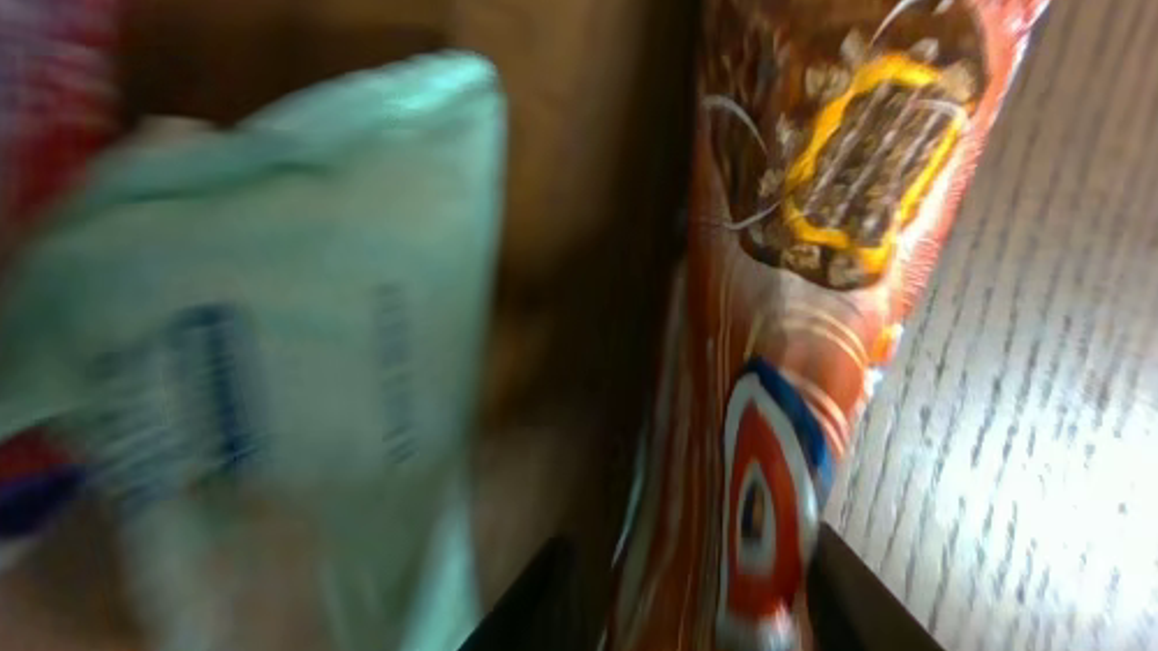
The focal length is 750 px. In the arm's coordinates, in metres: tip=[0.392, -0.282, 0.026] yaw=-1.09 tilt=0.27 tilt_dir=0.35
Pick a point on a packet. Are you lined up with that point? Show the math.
Packet: pixel (871, 1)
Spot straight below the gripper: (670, 597)
Offset right in the picture ≈ 0.024 m
Offset up in the picture ≈ 0.073 m
Picture right, in the arm's axes = (cos(yaw), sin(yaw)) = (cos(-1.09), sin(-1.09)) = (0.462, -0.887)
Picture up, in the arm's axes = (-sin(yaw), cos(yaw)) = (0.887, 0.462)
Move = offset right * picture right + offset up * picture up = 0.024 * (0.462, -0.887) + 0.073 * (0.887, 0.462) = (0.076, 0.012) m
New position = tip + move = (0.392, -0.282) + (0.076, 0.012) = (0.468, -0.270) m
Length of the move = sqrt(0.076^2 + 0.012^2) = 0.077 m
Lined up (within 0.02 m)? 0.077 >= 0.02, so no
